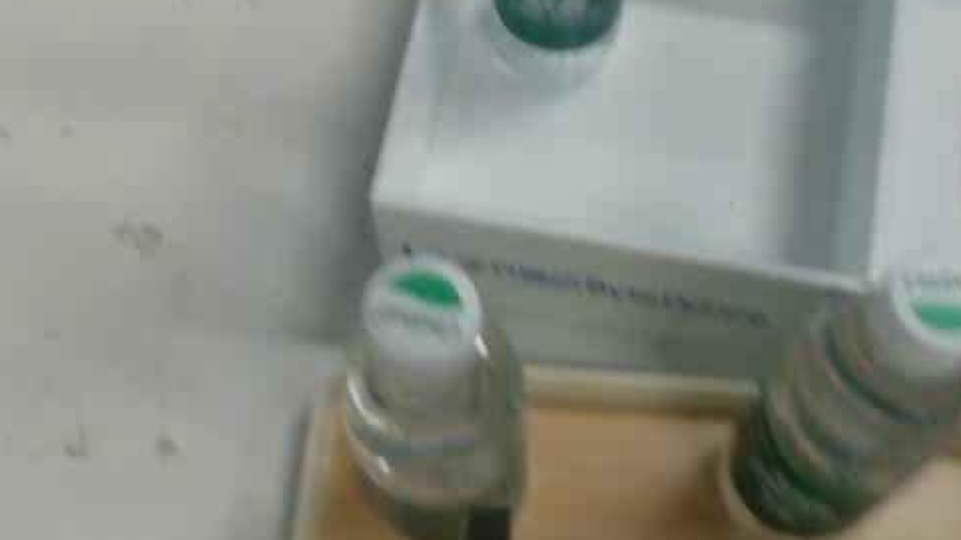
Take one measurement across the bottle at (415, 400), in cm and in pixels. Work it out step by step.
Real size ≈ 5.2 cm
Edge pixels: (345, 400), (523, 400)
Size in pixels = 523 - 345 = 178 px
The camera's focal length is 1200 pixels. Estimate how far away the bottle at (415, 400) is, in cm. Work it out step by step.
Distance from the camera = focal length * real size / size in pixels = 1200 * 5.2 / 178 = 35.1 cm
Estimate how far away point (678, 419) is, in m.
0.508
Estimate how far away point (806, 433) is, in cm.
38.5
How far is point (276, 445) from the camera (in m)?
0.499
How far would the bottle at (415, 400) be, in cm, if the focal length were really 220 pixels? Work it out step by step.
Distance from the camera = focal length * real size / size in pixels = 220 * 5.2 / 178 = 6.4 cm
